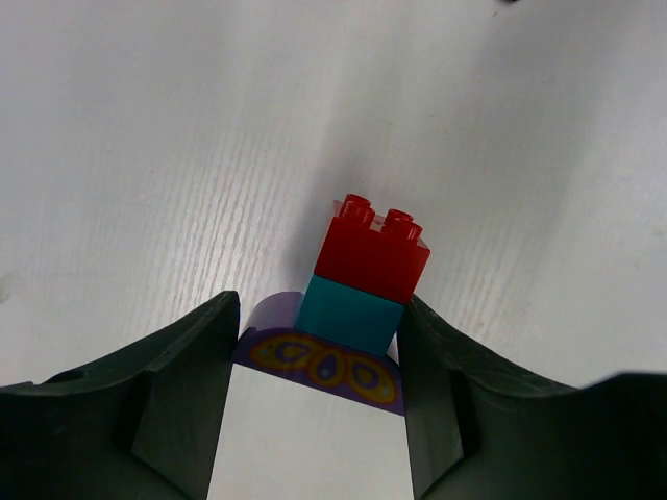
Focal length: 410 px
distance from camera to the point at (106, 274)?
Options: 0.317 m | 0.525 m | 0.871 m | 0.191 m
0.191 m
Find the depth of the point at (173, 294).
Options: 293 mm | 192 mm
192 mm
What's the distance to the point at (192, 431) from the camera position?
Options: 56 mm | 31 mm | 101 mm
101 mm
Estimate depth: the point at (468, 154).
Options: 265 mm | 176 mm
176 mm
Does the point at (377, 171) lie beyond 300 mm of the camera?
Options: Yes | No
No
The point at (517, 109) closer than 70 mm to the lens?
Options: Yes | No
No
